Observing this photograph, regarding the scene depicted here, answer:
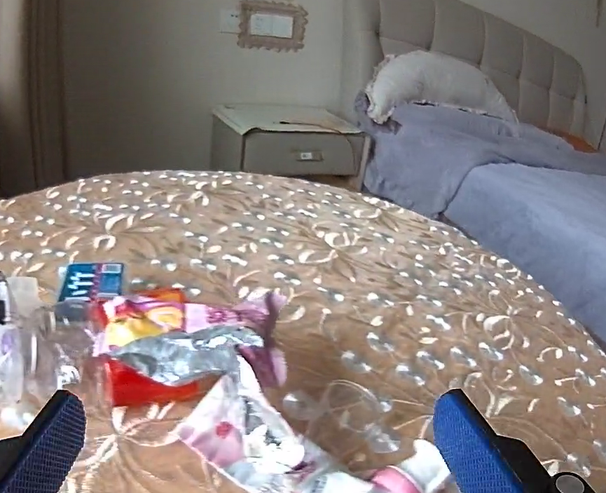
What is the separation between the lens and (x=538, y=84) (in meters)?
2.079

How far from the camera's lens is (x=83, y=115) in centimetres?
133.8

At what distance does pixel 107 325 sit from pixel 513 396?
0.986 ft

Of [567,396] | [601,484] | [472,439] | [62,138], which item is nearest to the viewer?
[472,439]

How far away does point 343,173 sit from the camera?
1.509m

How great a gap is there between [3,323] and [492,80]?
2220mm

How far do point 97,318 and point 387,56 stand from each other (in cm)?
157.3

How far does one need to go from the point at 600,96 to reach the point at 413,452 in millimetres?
3450

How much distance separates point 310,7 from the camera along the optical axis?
151.0 cm

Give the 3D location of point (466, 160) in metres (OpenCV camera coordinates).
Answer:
(0.475, -0.251, 1.169)

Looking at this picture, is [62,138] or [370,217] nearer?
[370,217]

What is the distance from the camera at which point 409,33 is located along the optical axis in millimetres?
1607

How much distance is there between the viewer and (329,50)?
1.621 meters

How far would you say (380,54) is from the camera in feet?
5.125

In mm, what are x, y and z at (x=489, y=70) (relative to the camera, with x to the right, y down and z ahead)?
(934, -873, 1873)

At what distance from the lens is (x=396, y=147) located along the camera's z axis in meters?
1.380

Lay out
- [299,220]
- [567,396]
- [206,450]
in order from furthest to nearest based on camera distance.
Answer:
[299,220] → [567,396] → [206,450]

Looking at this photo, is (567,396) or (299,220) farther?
(299,220)

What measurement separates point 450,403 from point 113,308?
189 millimetres

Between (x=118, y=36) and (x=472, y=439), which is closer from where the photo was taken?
(x=472, y=439)

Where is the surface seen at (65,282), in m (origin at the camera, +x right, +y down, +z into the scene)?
(-0.179, 0.025, 0.291)

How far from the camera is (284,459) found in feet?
0.596

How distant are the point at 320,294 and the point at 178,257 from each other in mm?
139
